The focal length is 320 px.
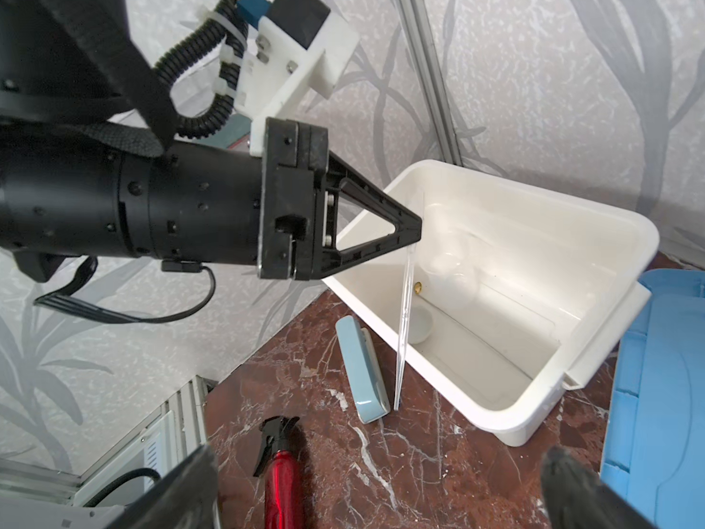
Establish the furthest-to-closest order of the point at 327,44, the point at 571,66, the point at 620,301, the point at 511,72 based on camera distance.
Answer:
the point at 511,72
the point at 571,66
the point at 620,301
the point at 327,44

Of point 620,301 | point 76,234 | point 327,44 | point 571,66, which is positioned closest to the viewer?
point 76,234

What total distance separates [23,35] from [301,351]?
1.805 ft

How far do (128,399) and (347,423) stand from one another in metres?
0.471

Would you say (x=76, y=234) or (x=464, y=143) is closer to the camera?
(x=76, y=234)

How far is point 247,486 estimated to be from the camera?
19.61 inches

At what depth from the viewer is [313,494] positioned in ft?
1.451

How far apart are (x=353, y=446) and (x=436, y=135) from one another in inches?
24.03

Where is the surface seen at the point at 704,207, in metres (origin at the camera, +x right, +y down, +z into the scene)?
(0.444, -0.068, 0.378)

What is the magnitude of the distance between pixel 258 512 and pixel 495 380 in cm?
37.8

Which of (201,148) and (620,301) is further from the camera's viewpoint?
(620,301)

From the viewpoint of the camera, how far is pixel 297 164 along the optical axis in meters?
0.147

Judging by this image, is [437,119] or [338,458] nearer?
[338,458]

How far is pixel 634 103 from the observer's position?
1.246 ft

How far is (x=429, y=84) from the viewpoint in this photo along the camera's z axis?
2.114ft

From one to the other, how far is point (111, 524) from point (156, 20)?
1.835 ft

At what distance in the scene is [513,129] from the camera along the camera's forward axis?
0.566 m

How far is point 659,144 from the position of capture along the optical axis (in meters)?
0.383

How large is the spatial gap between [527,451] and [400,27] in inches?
25.93

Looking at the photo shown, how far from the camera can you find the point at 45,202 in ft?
0.455

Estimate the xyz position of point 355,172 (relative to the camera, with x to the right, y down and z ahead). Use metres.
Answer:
(0.002, -0.047, 0.182)

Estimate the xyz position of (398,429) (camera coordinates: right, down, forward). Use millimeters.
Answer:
(66, 216, 441)

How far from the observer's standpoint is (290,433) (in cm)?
51.7
